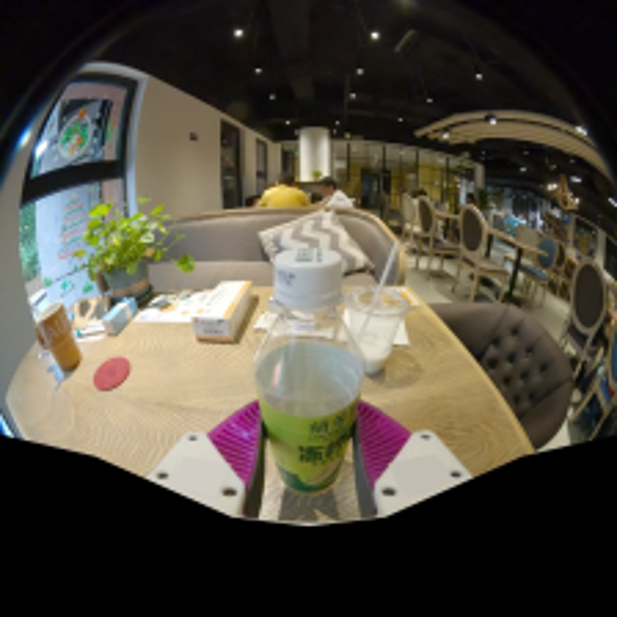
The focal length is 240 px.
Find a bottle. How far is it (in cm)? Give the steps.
Pixel: (309, 370)
Endpoints: (254, 370), (362, 370)
Apparent size = 362 - 254 = 108 px
Physical size ~ 4.5 cm
Distance = focal length * physical size / apparent size = 240 * 4.5 / 108 = 10.0 cm
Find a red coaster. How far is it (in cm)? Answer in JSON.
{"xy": [114, 370], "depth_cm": 30.7}
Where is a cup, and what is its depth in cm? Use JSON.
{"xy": [373, 329], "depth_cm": 29.7}
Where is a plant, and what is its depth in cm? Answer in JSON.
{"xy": [119, 243], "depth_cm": 42.2}
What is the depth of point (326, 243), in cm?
121.2
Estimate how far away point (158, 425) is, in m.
0.234
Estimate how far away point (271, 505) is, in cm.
16.6
